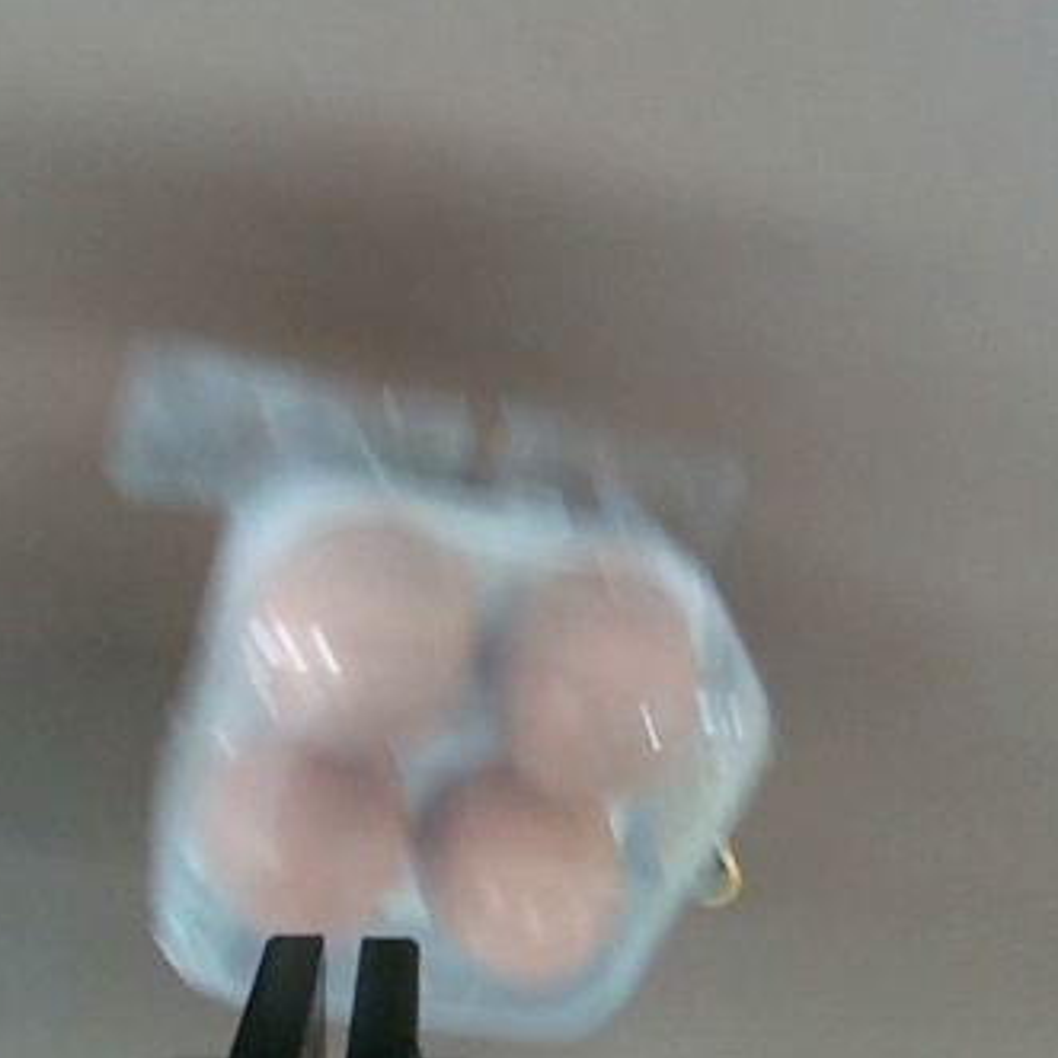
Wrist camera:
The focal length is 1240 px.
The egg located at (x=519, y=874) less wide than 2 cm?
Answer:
No
